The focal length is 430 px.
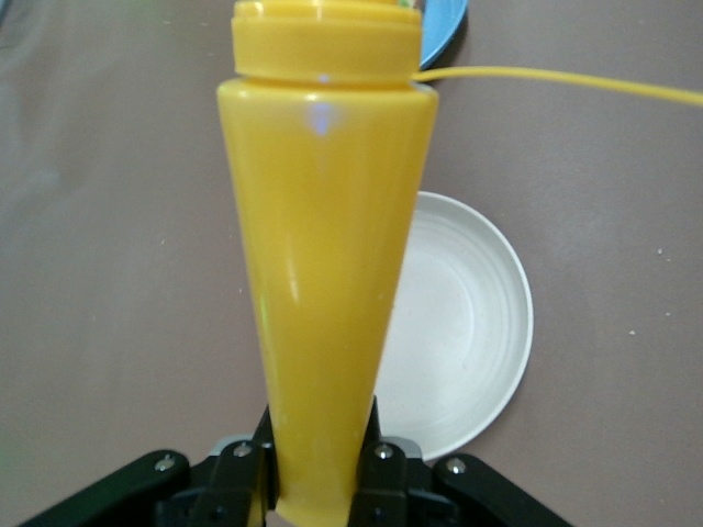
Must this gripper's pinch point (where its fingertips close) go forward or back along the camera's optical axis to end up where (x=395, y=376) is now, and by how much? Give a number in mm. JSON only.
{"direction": "forward", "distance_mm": 151}

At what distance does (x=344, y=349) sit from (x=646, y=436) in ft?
0.869

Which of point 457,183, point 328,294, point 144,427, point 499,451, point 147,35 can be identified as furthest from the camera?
point 147,35

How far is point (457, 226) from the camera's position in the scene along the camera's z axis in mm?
320

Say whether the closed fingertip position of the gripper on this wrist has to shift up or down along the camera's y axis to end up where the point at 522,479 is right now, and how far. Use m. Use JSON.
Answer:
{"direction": "down", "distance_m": 0.079}

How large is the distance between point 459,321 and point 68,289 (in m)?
0.436

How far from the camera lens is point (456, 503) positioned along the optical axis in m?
0.101

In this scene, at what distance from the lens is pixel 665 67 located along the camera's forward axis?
0.310 meters

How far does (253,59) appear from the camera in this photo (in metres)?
0.062

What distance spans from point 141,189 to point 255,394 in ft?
0.919

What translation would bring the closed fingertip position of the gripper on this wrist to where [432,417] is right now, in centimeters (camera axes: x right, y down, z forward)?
(6.5, 4.5, 12.8)

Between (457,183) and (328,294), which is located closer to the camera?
(328,294)

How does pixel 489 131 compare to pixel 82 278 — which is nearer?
pixel 489 131

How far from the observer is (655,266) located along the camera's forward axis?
0.278 meters

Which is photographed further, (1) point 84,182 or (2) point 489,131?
(1) point 84,182

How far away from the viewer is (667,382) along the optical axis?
25.9 cm

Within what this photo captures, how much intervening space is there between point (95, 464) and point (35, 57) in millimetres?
615

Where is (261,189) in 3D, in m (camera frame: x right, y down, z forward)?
(-0.015, -0.012, 0.068)

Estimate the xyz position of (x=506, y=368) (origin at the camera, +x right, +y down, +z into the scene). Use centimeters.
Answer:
(10.0, 6.8, 27.8)

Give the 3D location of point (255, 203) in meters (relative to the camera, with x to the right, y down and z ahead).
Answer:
(-0.016, -0.010, 0.071)

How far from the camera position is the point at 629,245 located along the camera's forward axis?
0.287 metres

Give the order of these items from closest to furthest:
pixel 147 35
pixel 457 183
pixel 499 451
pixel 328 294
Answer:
pixel 328 294, pixel 499 451, pixel 457 183, pixel 147 35

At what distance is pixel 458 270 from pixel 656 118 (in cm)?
17.8

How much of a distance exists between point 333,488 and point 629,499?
0.762ft

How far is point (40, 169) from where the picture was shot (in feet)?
1.849

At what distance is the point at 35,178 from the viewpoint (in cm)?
56.2

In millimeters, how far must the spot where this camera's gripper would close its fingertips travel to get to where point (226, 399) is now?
234
